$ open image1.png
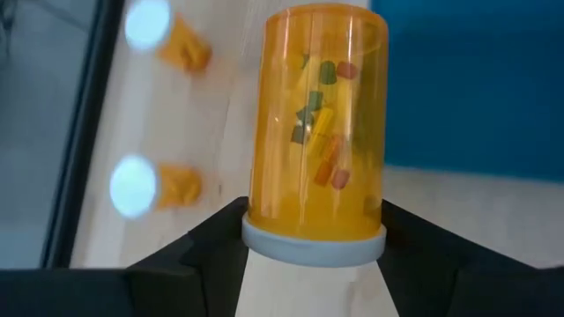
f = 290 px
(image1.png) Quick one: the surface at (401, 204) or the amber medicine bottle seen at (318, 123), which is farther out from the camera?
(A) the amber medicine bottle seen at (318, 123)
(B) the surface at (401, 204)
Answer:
B
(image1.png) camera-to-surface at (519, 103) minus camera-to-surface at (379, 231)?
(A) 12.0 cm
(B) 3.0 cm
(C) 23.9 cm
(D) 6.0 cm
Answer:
A
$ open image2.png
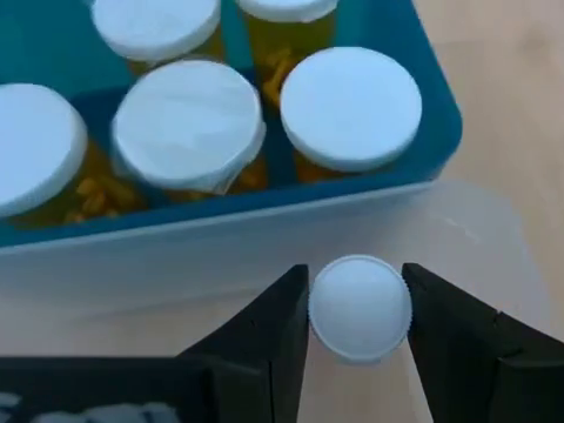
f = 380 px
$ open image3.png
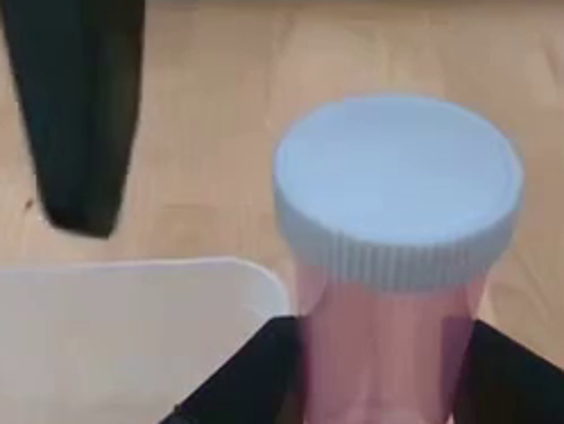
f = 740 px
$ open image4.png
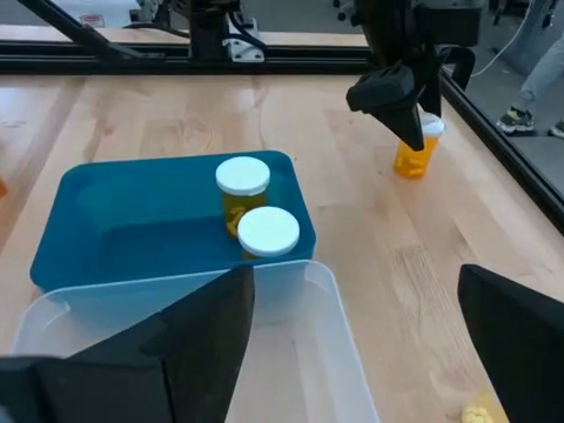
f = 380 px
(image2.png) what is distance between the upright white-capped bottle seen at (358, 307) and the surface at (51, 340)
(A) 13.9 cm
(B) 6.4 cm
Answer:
A
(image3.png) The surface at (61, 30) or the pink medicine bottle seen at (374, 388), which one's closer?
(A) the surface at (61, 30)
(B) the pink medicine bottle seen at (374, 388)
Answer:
A
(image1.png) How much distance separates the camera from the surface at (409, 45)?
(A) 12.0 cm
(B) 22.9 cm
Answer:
B
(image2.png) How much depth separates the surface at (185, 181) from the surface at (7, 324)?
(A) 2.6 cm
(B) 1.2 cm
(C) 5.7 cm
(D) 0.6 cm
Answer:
C
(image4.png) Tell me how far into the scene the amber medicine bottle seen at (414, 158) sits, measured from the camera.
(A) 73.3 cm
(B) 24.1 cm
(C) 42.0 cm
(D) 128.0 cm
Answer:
C
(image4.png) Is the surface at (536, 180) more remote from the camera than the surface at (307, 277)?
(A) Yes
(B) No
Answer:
A
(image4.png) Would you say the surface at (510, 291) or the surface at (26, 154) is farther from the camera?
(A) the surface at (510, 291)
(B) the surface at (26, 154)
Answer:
B
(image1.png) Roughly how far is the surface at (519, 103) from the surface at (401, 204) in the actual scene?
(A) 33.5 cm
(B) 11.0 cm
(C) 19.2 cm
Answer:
B
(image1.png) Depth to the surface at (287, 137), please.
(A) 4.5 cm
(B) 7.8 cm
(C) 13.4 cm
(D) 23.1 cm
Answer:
B
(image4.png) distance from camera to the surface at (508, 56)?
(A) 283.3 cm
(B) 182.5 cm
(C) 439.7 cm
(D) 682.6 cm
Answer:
A
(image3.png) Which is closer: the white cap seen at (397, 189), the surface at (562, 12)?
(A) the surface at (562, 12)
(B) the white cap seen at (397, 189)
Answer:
B
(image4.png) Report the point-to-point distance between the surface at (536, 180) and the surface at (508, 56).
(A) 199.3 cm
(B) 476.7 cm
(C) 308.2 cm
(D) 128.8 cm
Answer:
C
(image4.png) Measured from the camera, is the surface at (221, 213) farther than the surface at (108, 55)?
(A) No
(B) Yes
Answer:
A
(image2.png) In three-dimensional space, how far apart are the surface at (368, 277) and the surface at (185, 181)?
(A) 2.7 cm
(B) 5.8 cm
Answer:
B
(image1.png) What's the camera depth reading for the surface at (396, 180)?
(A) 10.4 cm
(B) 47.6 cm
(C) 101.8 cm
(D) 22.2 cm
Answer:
D
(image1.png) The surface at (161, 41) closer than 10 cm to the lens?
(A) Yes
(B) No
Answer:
B
